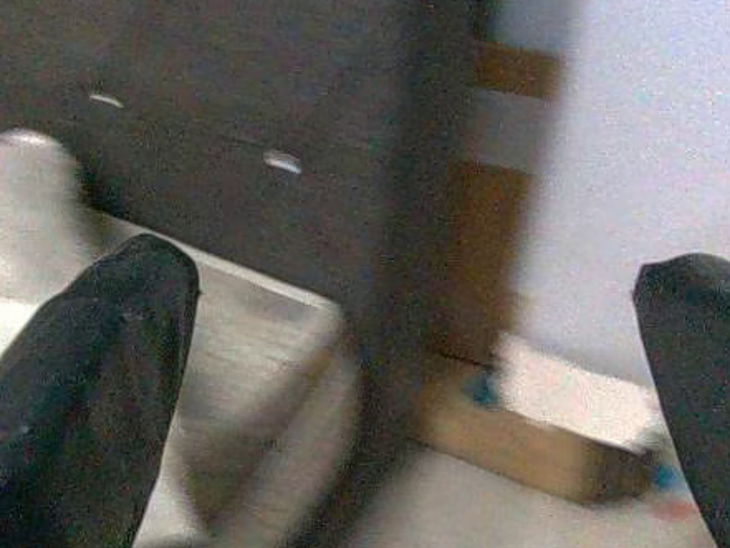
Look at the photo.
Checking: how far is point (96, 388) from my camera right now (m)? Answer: 0.066m
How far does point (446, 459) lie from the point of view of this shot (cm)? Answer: 99.4cm
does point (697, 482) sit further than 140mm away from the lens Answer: No
